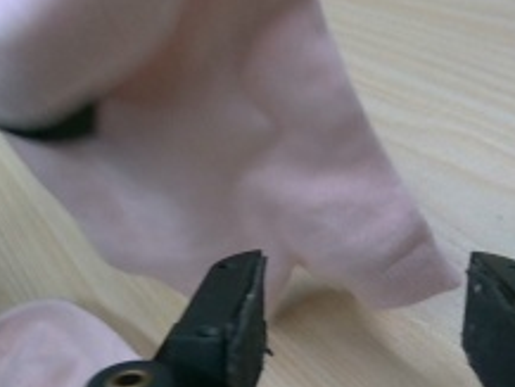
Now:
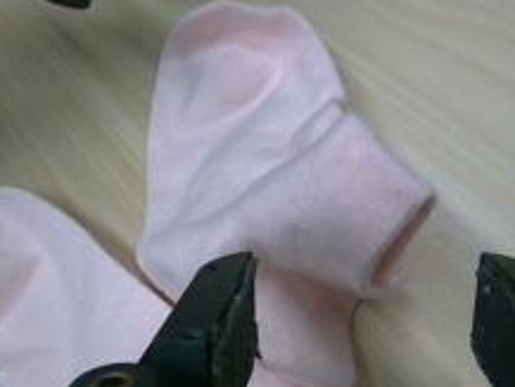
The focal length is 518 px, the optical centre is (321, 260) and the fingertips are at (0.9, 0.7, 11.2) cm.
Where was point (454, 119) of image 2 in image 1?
[430, 213]
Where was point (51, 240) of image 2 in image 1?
[87, 344]
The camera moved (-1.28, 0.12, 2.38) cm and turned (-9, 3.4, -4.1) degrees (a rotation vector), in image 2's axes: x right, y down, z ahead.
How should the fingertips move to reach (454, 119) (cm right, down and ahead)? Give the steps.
Same point in image 1: (430, 213)
Lens distortion: small
Corrected for the turn = (430, 213) rotated by (9, -3.4, 4.1) degrees = (407, 137)
Parallax in x = 407 - 454 = -47 px
Pixels from centre = 407 - 321 = 86 px
Depth = (focal length * move right - pixels from centre * move ahead) / parallax = (518 * (-1.28) - 86 * 2.38) / (-47) = (-663.04 - 204.68) / (-47) = -867.72 / (-47) = 18.5 cm
Right of the camera = (x - centre x) * depth / focal length = (454 - 321) * 18.5 / 518 = 4.8 cm
Down from the camera = (y - centre y) * depth / focal length = (119 - 260) * 18.5 / 518 = -5.0 cm
Offset = (right, down, depth) - fingertips = (4.8, -5.0, 18.5) - (0.9, 0.7, 11.2) = (3.9, -5.7, 7.3) cm
Is that point where the fingertips would close? no
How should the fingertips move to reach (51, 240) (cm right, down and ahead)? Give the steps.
Same point in image 1: (87, 344)
Lens distortion: small
Corrected for the turn = (87, 344) rotated by (9, -3.4, 4.1) degrees = (49, 245)
Parallax in y = 245 - 240 = 5 px, too small to triangulate
Depth ~ 18.5 cm
Right of the camera = (x - centre x) * depth / focal length = (51 - 321) * 18.5 / 518 = -9.6 cm
Down from the camera = (y - centre y) * depth / focal length = (240 - 260) * 18.5 / 518 = -0.7 cm
Offset = (right, down, depth) - fingertips = (-9.6, -0.7, 18.5) - (0.9, 0.7, 11.2) = (-10.5, -1.4, 7.3) cm
Is that point where the fingertips would close? no
